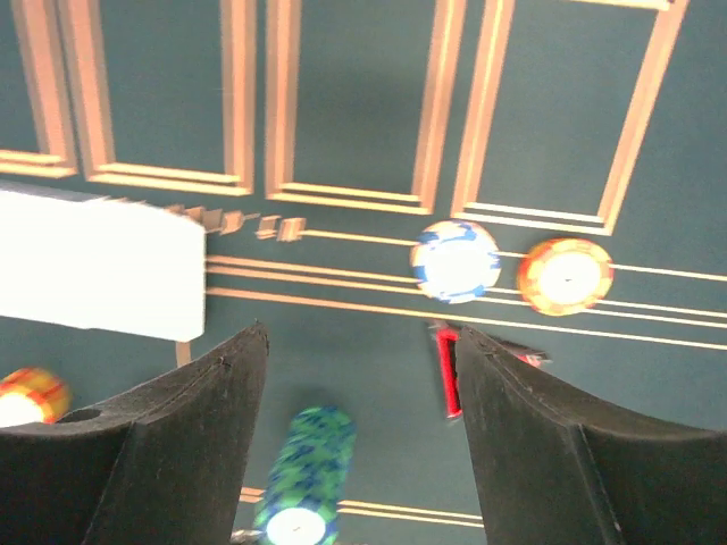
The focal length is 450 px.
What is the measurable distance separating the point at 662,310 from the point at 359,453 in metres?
0.196

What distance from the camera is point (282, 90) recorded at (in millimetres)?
205

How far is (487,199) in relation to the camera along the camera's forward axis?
0.720ft

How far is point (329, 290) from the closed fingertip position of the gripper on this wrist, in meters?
0.096

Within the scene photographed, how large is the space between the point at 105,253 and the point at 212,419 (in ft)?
0.534

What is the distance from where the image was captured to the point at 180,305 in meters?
0.231

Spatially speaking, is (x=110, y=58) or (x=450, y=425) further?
(x=450, y=425)

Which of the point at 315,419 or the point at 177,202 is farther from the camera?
the point at 315,419

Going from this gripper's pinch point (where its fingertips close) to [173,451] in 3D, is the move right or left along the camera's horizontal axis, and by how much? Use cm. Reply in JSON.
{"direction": "left", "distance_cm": 3.2}

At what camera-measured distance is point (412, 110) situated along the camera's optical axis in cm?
20.6

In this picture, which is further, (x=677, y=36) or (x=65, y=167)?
(x=65, y=167)

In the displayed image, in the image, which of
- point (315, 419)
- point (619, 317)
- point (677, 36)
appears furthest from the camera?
point (315, 419)

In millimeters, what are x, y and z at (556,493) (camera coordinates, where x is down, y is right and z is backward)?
(35, 31, -72)

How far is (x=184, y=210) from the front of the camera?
23.0cm

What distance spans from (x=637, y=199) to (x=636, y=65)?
61 millimetres

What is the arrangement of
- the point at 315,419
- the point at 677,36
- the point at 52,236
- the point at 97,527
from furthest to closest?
the point at 315,419
the point at 52,236
the point at 677,36
the point at 97,527

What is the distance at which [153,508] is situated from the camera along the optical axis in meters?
0.071

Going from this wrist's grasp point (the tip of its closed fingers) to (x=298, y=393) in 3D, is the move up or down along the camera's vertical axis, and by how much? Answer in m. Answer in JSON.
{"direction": "down", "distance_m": 0.051}

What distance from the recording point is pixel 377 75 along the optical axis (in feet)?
0.659

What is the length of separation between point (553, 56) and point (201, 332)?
0.228m

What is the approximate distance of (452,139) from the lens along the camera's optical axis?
210 millimetres

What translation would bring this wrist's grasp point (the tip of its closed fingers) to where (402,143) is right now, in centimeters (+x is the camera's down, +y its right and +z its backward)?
(-8.3, 2.0, -6.2)

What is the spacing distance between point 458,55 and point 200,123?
0.124 meters

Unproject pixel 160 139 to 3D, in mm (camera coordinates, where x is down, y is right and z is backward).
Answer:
(-68, -100, -216)

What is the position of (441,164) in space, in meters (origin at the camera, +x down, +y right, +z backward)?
(-0.054, 0.037, -0.214)

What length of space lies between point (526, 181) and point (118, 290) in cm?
21.3

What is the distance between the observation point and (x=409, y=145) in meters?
0.212
